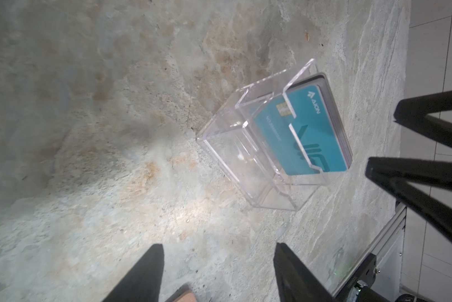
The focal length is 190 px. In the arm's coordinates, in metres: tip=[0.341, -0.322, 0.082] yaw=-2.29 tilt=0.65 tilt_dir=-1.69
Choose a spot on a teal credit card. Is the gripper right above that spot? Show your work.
Teal credit card: pixel (313, 125)
Where the gripper would land: (170, 201)
Gap right in the image ≈ 0.095 m
Gap up in the image ≈ 0.058 m
Image right, in the arm's axes = (cos(yaw), sin(yaw)) = (cos(-2.29), sin(-2.29)) = (-0.659, -0.752)
Image up, in the arm's axes = (-sin(yaw), cos(yaw)) = (0.752, -0.659)
Move = gap right × image right + gap up × image up = 0.095 × (-0.659, -0.752) + 0.058 × (0.752, -0.659) = (-0.019, -0.110) m
Goal = tip + move = (0.341, -0.322) + (-0.019, -0.110) = (0.322, -0.432) m
Length of the move = √((-0.019)² + (-0.110)²) = 0.112 m
Lined up (within 0.02 m)? 0.112 ≥ 0.02, so no
